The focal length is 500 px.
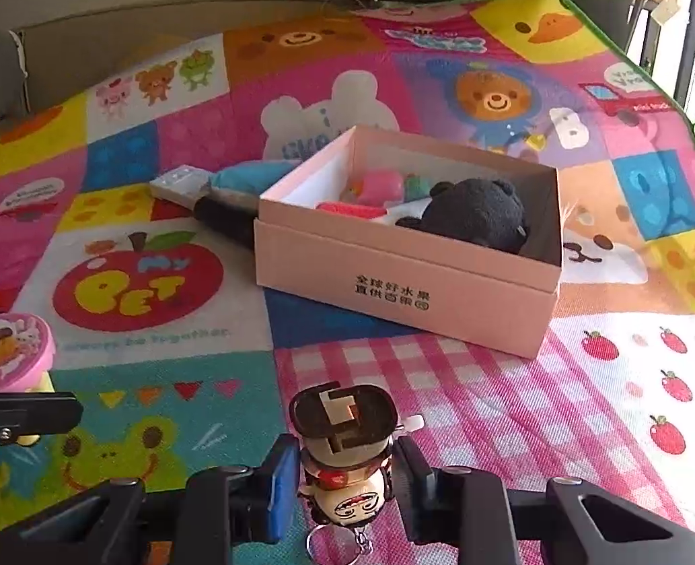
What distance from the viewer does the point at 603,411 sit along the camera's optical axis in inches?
10.60

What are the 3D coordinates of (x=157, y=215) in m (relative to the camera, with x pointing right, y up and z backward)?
(-0.180, 0.067, -0.454)

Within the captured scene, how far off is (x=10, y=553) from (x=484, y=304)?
0.282 meters

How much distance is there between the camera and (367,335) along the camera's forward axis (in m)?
0.319

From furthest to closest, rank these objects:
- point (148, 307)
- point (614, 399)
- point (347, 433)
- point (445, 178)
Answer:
point (445, 178) → point (148, 307) → point (614, 399) → point (347, 433)

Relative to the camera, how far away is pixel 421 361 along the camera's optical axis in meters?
0.299

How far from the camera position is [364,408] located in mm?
125

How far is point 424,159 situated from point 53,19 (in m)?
1.527

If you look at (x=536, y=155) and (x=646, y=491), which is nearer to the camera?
(x=646, y=491)

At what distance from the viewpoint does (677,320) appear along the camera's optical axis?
37.6 cm

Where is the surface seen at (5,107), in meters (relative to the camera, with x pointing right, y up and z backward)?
(-1.038, 0.564, -1.215)

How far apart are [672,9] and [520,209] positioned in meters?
1.376

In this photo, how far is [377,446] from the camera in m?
0.117

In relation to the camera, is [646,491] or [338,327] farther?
[338,327]

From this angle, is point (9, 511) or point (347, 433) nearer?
point (347, 433)

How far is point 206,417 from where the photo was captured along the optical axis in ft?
0.831

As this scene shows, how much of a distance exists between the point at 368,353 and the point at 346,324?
0.103 ft

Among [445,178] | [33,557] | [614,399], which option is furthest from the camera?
[445,178]

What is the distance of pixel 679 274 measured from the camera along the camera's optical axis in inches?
17.13

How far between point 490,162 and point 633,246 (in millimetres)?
180

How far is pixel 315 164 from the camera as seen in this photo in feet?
1.297

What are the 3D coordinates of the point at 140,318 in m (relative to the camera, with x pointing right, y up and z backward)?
(-0.140, -0.023, -0.321)

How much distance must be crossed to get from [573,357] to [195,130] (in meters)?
0.463
